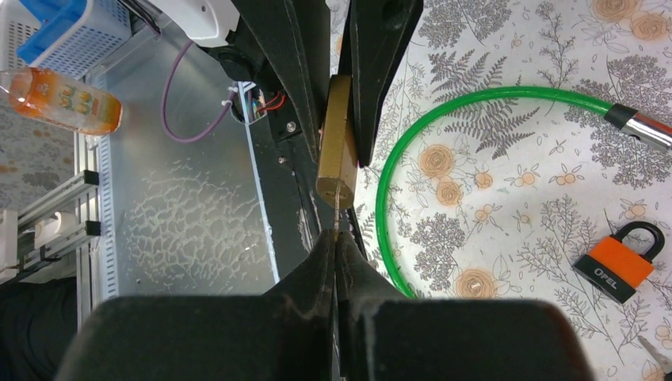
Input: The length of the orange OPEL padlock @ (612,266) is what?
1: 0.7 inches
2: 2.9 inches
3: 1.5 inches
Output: 2: 2.9 inches
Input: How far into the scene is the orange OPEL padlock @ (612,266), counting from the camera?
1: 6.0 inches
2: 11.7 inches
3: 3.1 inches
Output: 2: 11.7 inches
